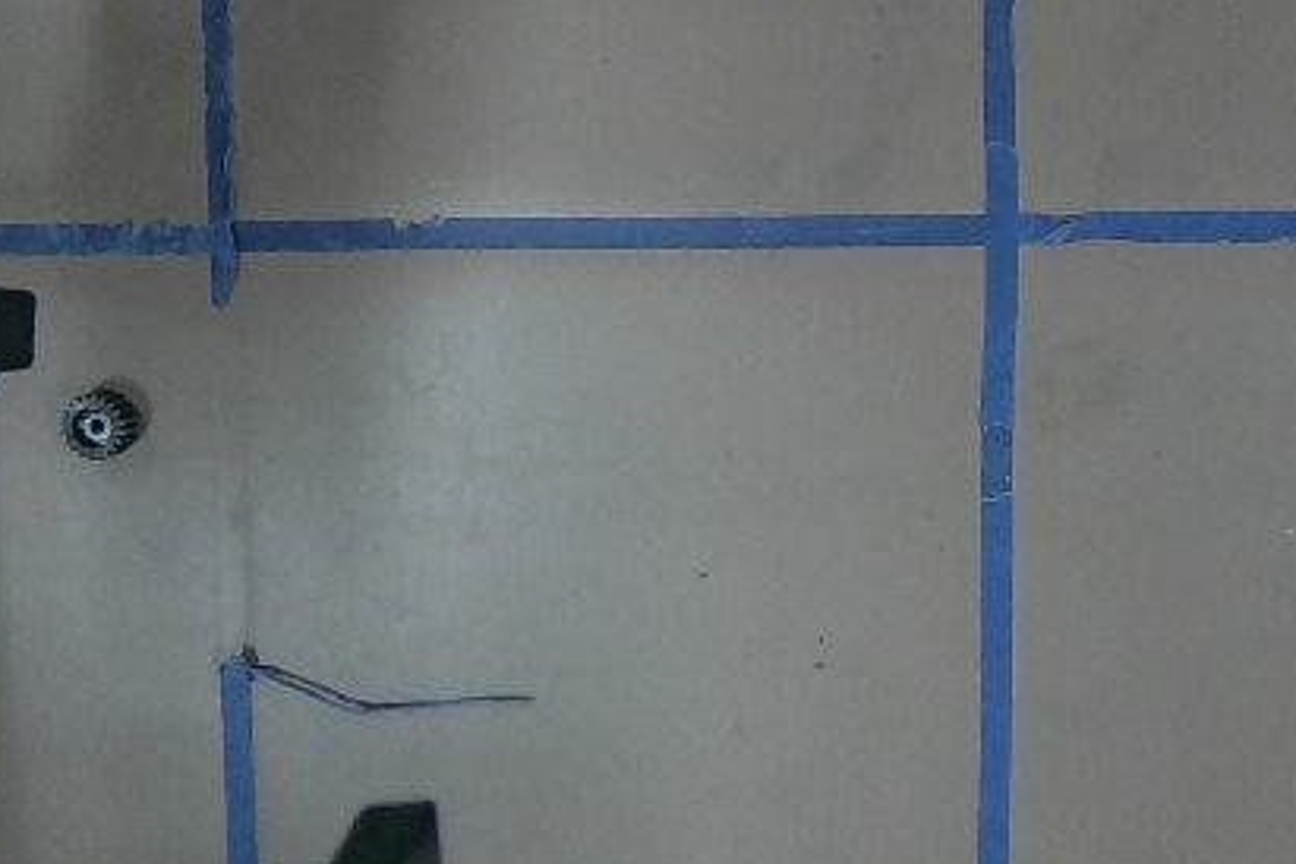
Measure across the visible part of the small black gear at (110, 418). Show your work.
Physical size ≈ 2.5 cm
Opposite edges: (66, 441), (137, 405)
Size in pixels = √((137 − 66)² + (441 − 405)²) = 80 px
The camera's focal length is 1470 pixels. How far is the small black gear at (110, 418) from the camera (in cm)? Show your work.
Depth = focal length × physical size ÷ size in pixels = 1470 × 2.5 ÷ 80 = 45.9 cm
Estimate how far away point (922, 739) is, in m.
0.472
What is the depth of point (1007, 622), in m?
0.467
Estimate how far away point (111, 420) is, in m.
0.469
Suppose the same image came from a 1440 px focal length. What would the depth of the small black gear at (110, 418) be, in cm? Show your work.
Depth = focal length × physical size ÷ size in pixels = 1440 × 2.5 ÷ 80 = 45.0 cm
